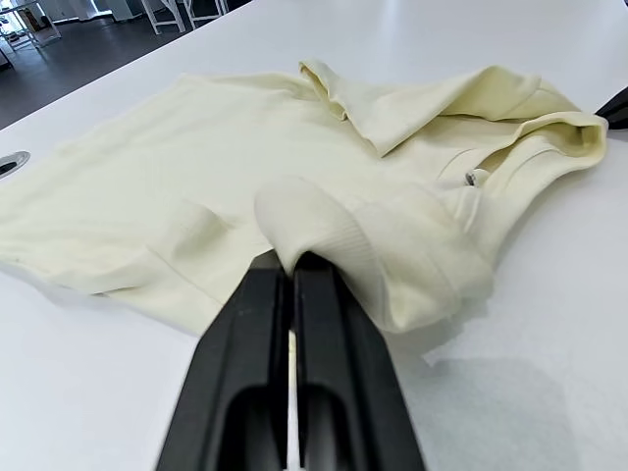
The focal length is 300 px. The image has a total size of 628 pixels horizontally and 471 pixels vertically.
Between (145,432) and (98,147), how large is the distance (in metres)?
0.307

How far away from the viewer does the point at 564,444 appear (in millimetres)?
108

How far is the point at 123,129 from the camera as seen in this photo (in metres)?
0.342

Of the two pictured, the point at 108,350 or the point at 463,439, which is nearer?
the point at 463,439

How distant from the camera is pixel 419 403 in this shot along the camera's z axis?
0.404ft

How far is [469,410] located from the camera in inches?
4.71

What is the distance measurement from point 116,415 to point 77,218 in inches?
6.96

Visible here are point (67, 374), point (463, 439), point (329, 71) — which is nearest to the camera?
point (463, 439)

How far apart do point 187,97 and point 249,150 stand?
17.0cm

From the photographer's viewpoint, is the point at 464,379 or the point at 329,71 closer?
the point at 464,379

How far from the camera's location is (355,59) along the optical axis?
1.361 ft

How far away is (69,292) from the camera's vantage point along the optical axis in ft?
0.634

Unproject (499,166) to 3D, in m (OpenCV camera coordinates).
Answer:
(0.126, -0.055, 0.201)

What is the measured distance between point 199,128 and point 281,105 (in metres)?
0.091

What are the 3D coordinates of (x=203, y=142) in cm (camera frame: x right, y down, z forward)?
(-11.1, -10.6, 29.9)

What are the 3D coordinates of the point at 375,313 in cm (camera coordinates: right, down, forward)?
(1.8, 2.0, 8.9)

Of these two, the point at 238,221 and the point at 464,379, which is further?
the point at 238,221

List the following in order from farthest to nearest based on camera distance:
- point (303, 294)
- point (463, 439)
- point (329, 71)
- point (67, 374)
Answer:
1. point (329, 71)
2. point (67, 374)
3. point (463, 439)
4. point (303, 294)

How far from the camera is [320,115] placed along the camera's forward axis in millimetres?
302

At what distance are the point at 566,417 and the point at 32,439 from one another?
23.1 centimetres

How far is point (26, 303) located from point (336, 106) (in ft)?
0.933

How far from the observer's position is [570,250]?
0.163 metres

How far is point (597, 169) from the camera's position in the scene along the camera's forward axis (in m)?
0.201
